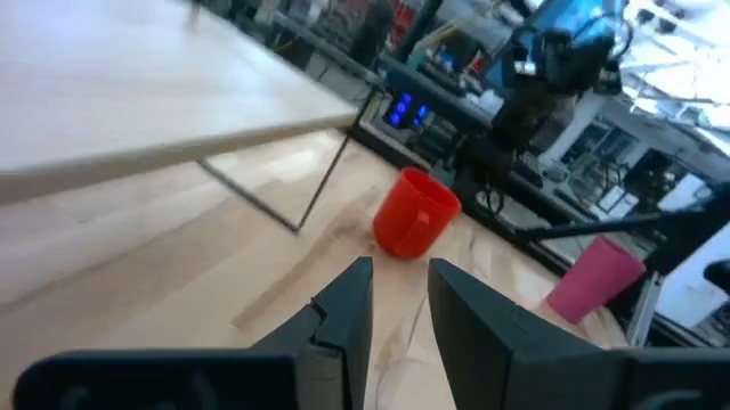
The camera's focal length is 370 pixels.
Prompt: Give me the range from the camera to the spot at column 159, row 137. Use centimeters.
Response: roughly 15.1 centimeters

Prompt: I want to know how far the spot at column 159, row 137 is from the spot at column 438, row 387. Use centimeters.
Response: roughly 27.1 centimeters

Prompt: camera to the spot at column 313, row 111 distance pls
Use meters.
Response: roughly 0.297 meters

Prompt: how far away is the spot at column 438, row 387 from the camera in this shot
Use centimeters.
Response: roughly 30.0 centimeters

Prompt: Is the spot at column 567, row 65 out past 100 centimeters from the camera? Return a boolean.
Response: false

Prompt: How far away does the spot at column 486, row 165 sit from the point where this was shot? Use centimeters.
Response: roughly 72.8 centimeters

